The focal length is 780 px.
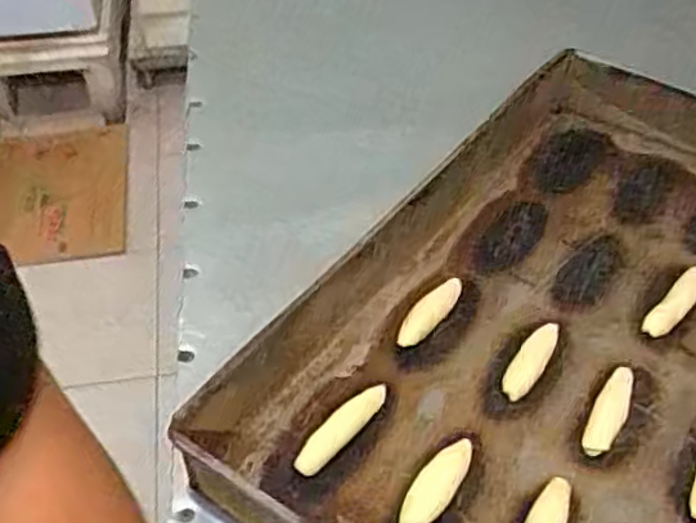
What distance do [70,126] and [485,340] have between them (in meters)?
1.938

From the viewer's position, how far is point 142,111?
238.3cm

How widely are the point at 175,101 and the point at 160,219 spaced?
364 millimetres

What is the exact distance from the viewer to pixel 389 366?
0.507 metres

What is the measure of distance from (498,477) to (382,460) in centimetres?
6.6

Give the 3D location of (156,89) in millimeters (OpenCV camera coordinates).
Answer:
(-578, -517, 2357)

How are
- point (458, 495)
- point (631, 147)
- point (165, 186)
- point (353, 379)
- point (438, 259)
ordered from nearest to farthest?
1. point (458, 495)
2. point (353, 379)
3. point (438, 259)
4. point (631, 147)
5. point (165, 186)

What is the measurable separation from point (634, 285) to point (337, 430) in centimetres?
24.0

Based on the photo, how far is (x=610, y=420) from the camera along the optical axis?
462 mm

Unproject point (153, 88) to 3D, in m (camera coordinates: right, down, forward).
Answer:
(-0.583, -0.519, 2.347)

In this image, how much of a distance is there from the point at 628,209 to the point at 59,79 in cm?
197.6

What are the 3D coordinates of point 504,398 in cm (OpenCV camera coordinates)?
(9.5, 8.3, 47.8)

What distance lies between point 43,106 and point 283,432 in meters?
2.037

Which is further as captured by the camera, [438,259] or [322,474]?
[438,259]

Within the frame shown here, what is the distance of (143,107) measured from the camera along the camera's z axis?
2.376 meters

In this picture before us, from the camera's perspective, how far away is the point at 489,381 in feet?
1.608

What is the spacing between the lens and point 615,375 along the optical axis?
0.488 m

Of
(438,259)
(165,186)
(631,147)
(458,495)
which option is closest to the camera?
(458,495)

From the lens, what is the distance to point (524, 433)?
46.1cm

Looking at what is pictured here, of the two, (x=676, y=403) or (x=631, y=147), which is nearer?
(x=676, y=403)

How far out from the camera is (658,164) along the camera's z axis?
65.2 cm

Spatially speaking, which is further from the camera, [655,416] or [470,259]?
[470,259]

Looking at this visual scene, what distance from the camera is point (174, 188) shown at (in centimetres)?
217.9
